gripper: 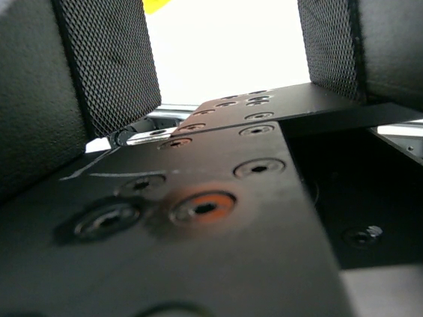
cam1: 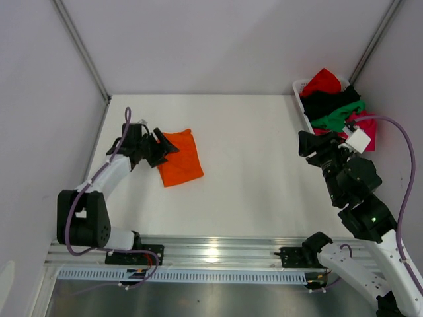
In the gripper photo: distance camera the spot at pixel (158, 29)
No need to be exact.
I'd say 27 in.
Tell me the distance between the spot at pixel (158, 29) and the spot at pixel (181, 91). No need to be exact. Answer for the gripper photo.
Roughly 7 in in a straight line.
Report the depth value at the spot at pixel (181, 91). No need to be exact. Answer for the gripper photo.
It's roughly 32 in from the lens.
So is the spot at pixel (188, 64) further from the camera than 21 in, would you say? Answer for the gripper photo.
yes
